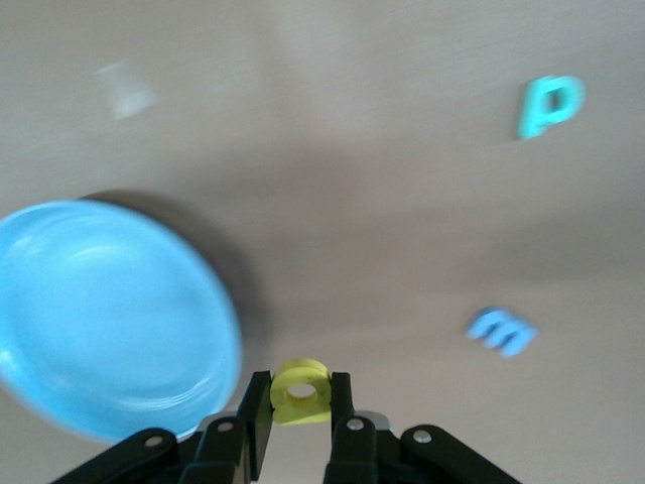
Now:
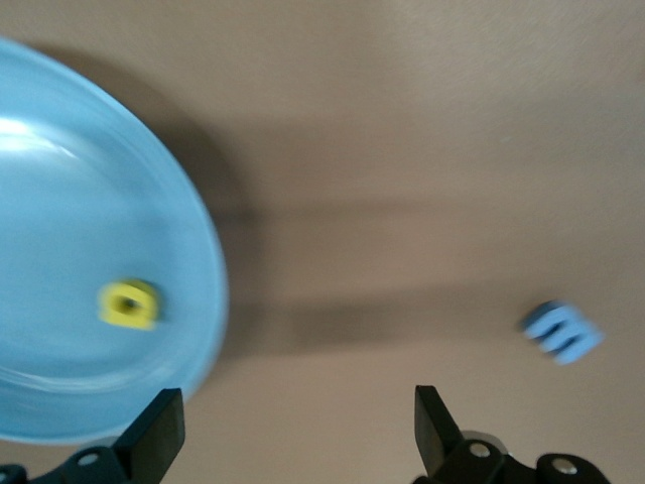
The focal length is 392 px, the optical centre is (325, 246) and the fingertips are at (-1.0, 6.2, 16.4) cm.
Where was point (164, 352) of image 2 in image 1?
[205, 374]
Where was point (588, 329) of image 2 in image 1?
[520, 327]
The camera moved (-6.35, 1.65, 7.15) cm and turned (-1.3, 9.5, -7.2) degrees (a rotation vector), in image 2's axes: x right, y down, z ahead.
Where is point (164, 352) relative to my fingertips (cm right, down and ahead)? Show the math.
Same point in image 1: (205, 374)
Lens distortion: small
With the camera's turn undone = (205, 374) rotated by (1.3, -9.5, 7.2) degrees = (115, 352)
Disparity in x = 115 - 164 = -49 px
Pixels from centre = 115 - 325 = -210 px
Depth = (focal length × move right - pixels from centre × move ahead) / disparity = (392 × (-6.35) - (-210) × 7.15) / (-49) = (-2489.2 - (-1501.5)) / (-49) = -987.7 / (-49) = 20.2 cm
Right of the camera = (x - centre x) × depth / focal length = (164 - 325) × 20.2 / 392 = -8.3 cm
Down from the camera = (y - centre y) × depth / focal length = (352 - 246) × 20.2 / 392 = 5.5 cm
From the fingertips = (right, down, depth) - fingertips = (-8.3, 5.5, 20.2) - (-1.0, 6.2, 16.4) = (-7.3, -0.7, 3.8) cm
Would closing now pinch that exact spot? no
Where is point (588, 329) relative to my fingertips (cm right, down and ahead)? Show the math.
Same point in image 1: (520, 327)
Lens distortion: small
With the camera's turn undone = (520, 327) rotated by (1.3, -9.5, 7.2) degrees = (434, 331)
Disparity in x = 434 - 588 = -154 px
Pixels from centre = 434 - 325 = 109 px
Depth = (focal length × move right - pixels from centre × move ahead) / disparity = (392 × (-6.35) - 109 × 7.15) / (-154) = (-2489.2 - 779.35) / (-154) = -3268.55 / (-154) = 21.2 cm
Right of the camera ≈ 14.4 cm
Down from the camera ≈ 4.6 cm
From the fingertips = (right, down, depth) - fingertips = (14.4, 4.6, 21.2) - (-1.0, 6.2, 16.4) = (15.4, -1.6, 4.8) cm
Would closing now pinch that exact spot? no
